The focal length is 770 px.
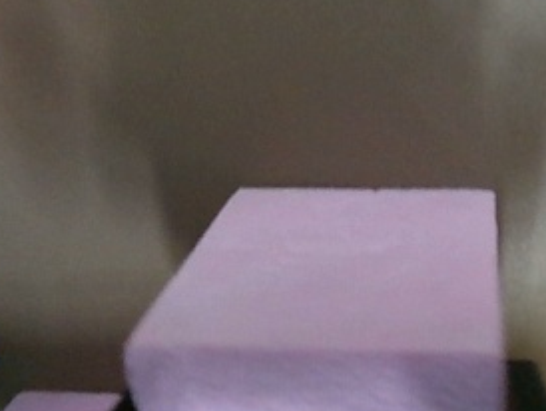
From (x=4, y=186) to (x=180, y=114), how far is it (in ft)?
0.17

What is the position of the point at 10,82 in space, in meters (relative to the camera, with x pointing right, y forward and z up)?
(-0.060, 0.188, 0.029)

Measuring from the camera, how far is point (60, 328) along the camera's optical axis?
0.21 m

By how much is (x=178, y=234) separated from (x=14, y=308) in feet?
0.17

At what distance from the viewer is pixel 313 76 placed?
168 millimetres

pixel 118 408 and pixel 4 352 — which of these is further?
pixel 4 352

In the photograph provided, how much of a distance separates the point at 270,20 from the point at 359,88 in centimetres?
2.4

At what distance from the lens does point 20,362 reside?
22.1cm

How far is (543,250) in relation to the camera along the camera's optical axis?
0.17 m

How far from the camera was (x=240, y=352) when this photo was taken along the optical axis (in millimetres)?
125

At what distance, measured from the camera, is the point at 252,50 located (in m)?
0.17

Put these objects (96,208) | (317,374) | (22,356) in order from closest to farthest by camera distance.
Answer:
(317,374)
(96,208)
(22,356)

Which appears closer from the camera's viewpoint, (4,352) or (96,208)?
(96,208)

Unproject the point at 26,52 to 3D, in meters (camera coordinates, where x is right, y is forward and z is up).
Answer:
(-0.056, 0.184, 0.035)

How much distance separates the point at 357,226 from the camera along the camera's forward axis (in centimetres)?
15.8

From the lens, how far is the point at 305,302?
0.443 ft

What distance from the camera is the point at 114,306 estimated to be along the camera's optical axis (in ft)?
0.68

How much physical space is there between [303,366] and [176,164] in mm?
76

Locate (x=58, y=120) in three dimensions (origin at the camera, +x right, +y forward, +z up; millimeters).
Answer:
(-49, 189, 20)

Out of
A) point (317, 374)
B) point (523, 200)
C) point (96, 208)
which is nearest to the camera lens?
point (317, 374)

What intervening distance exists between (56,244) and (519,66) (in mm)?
121

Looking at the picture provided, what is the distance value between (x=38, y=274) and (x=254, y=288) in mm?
87

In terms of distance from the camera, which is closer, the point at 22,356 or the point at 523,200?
the point at 523,200
